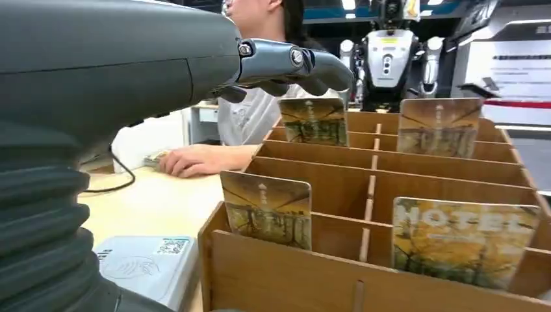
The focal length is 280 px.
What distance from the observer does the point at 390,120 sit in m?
0.28

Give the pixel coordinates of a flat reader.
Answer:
(146, 266)

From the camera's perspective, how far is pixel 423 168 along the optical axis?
224 millimetres

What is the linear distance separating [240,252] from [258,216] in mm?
29

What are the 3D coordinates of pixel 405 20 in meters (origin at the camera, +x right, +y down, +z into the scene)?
(0.731, -0.804, 1.617)

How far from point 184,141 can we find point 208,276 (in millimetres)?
504

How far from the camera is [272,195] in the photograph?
0.16 meters

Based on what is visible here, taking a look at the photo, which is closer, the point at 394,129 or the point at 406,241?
the point at 406,241

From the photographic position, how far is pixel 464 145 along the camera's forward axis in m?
0.22

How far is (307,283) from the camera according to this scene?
0.17 metres

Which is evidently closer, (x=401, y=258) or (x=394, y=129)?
(x=401, y=258)

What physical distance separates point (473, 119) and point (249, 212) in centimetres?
18.2

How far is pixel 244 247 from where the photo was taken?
0.18 metres

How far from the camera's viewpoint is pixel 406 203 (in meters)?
0.13

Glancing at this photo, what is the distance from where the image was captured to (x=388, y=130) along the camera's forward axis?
279mm

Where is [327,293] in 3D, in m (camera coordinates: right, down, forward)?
(0.028, 0.081, 0.164)

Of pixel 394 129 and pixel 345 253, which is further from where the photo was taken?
pixel 394 129
